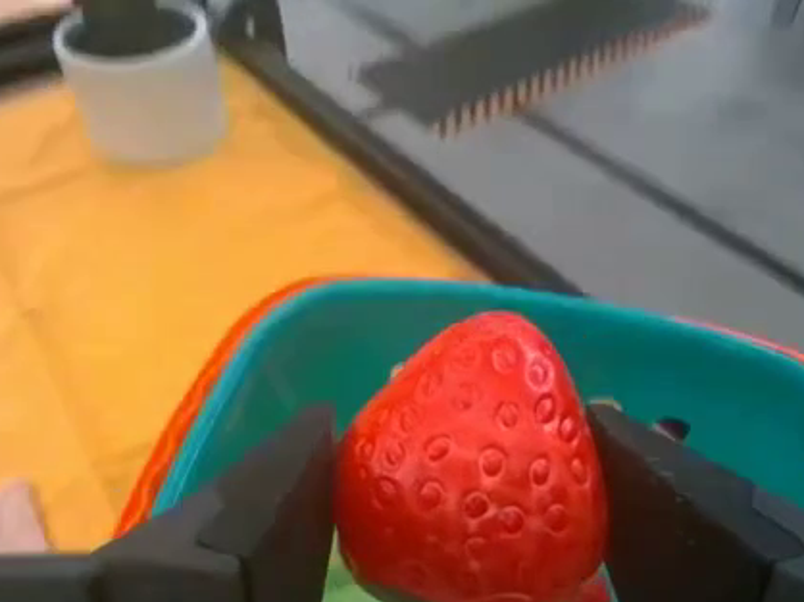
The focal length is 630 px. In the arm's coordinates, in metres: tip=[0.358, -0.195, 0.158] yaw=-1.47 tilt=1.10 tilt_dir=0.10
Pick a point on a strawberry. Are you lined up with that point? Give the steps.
Strawberry: at (474, 468)
Where the gripper would land if it went straight down: (455, 452)
Offset right in the picture ≈ 0.001 m
Offset up in the picture ≈ -0.013 m
Picture right, in the arm's axes = (cos(yaw), sin(yaw)) = (cos(-1.47), sin(-1.47)) = (0.101, -0.995)
Picture up, in the arm's axes = (-sin(yaw), cos(yaw)) = (0.995, 0.101)
Move = offset right × picture right + offset up × picture up = 0.001 × (0.101, -0.995) + (-0.013) × (0.995, 0.101) = (-0.013, -0.002) m
New position = tip + move = (0.358, -0.195) + (-0.013, -0.002) = (0.345, -0.197) m
Length of the move = √((-0.013)² + (-0.002)²) = 0.013 m
Lined up (within 0.02 m)? 0.013 < 0.02, so yes
